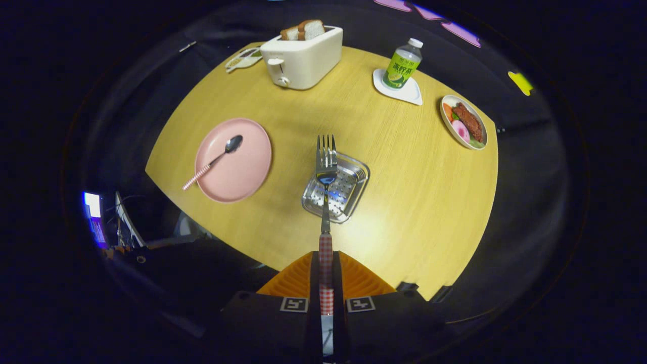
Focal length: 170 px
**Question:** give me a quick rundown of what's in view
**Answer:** A gripper is holding a fork over a light wood-look table, with a shiny metal tray just beneath it. Around the table are a pink plate with a spoon, a white toaster with bread in it, a bottle with a green label on a white dish, and a dish of food. The surroundings are mostly dark.

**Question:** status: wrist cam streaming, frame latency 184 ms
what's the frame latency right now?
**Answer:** 184 ms

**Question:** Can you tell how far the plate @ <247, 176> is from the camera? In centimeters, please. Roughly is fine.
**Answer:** around 32cm

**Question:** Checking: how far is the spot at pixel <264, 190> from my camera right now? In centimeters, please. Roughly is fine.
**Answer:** around 32cm

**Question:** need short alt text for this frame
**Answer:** Wide-angle view of a gripper holding a fork above a table set with a toaster, a bottle and dishes.

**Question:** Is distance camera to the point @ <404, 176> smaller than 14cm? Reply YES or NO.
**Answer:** NO

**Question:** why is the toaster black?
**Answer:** It isn't black, the toaster on the table is white.

